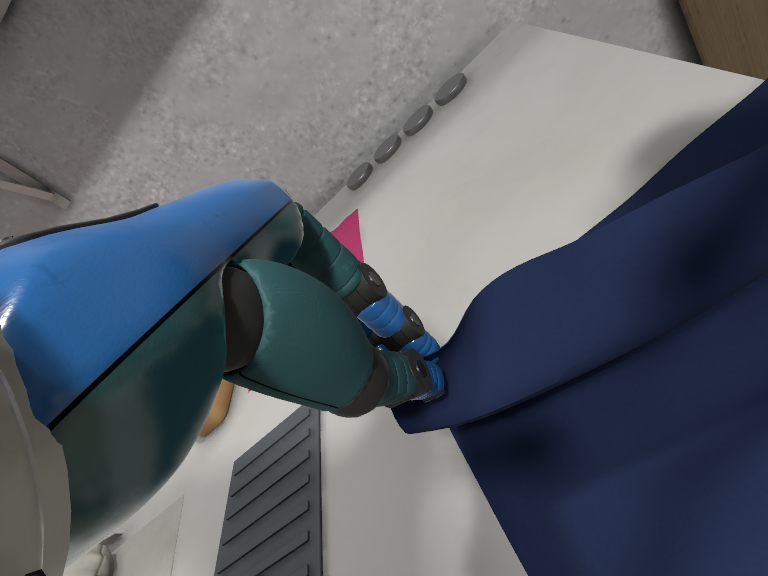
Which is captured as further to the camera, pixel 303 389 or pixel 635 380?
pixel 635 380

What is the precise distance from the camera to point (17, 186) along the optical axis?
71.3 centimetres

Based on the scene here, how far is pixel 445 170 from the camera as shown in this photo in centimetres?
50.2

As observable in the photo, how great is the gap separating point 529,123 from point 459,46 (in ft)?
1.119

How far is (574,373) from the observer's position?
0.539ft

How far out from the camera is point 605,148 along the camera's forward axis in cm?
32.4

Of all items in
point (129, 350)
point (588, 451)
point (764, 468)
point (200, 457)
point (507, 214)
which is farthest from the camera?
point (200, 457)

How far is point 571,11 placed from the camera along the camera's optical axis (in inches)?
26.14

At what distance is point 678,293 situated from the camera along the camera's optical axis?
5.67 inches

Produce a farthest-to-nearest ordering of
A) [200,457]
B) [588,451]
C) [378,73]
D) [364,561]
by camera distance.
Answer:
[378,73] → [200,457] → [364,561] → [588,451]

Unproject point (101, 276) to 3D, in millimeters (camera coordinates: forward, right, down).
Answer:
(61, -42, -2)

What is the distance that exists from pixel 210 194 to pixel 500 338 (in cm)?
12.5

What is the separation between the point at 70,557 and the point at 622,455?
21.1 cm

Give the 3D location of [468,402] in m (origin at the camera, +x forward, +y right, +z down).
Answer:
(0.177, 0.036, 0.049)

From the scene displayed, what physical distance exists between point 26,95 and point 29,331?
0.870 meters

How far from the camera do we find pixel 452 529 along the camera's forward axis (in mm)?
236

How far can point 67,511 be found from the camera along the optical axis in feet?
0.165

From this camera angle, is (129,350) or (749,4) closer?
(129,350)

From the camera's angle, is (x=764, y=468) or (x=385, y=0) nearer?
(x=764, y=468)

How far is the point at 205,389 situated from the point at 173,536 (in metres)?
0.516

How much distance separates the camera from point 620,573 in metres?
0.168

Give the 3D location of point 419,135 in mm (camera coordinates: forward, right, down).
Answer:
(633, 54, -233)

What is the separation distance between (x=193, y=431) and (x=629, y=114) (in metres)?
0.378
